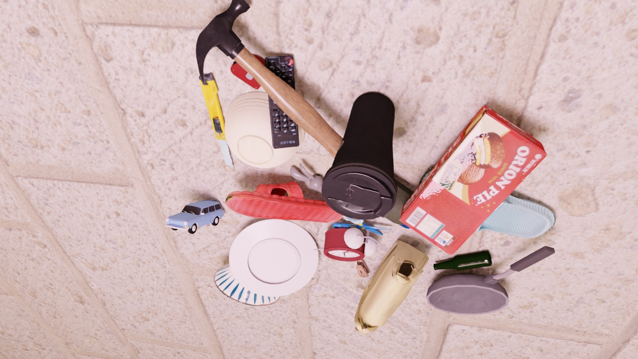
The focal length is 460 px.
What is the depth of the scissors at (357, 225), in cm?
96.8
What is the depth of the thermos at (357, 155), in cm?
70.7
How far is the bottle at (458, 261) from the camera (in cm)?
100.0
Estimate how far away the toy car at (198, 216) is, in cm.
98.8
